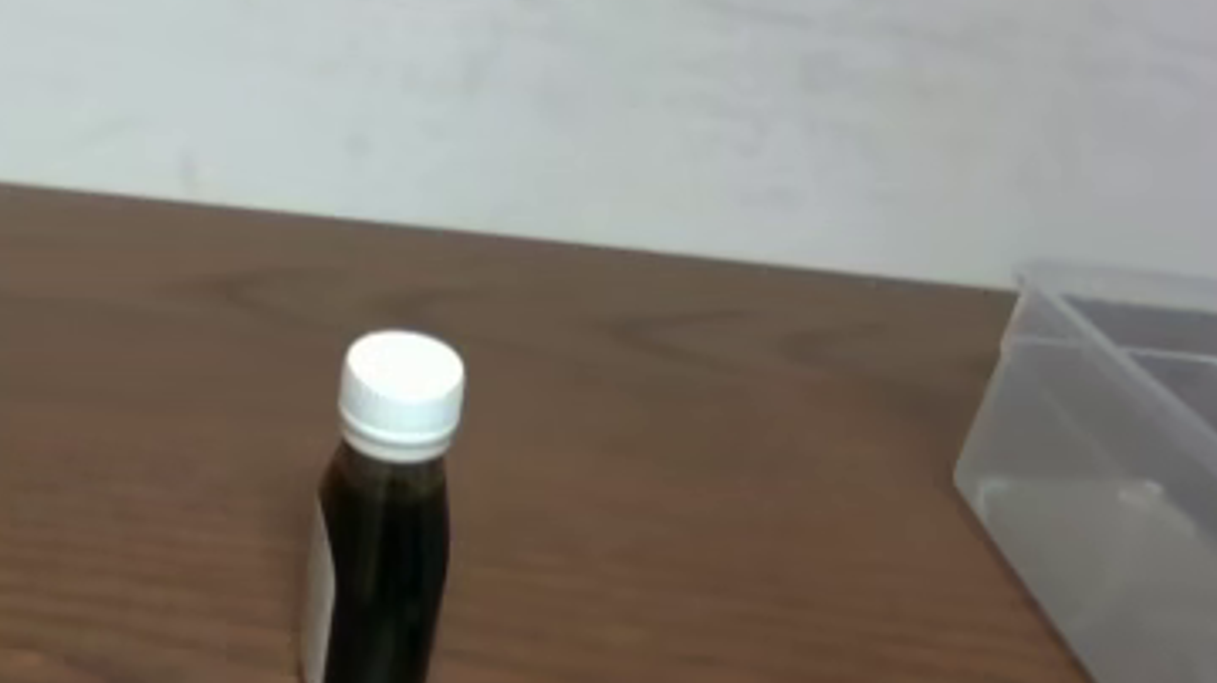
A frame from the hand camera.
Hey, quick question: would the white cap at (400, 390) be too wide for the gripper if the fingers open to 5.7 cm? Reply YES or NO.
NO

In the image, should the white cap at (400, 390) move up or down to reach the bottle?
down

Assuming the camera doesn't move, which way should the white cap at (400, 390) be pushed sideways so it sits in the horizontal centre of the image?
right

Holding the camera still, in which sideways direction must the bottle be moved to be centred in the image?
right

